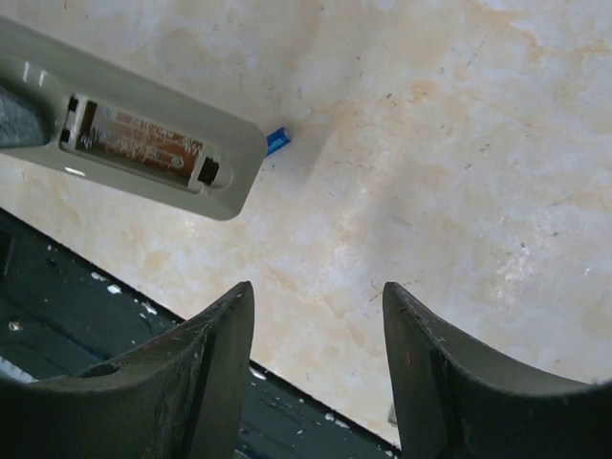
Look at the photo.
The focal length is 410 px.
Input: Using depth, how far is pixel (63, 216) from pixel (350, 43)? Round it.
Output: 25 centimeters
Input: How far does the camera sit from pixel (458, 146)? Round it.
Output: 23 centimeters
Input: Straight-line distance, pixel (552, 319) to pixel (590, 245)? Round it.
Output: 5 centimeters
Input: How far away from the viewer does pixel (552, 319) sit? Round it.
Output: 23 centimeters
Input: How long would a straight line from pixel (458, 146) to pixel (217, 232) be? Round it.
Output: 16 centimeters
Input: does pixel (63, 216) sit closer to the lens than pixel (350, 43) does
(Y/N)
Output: N
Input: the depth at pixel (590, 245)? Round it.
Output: 22 centimeters
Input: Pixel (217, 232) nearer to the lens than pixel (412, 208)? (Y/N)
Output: N
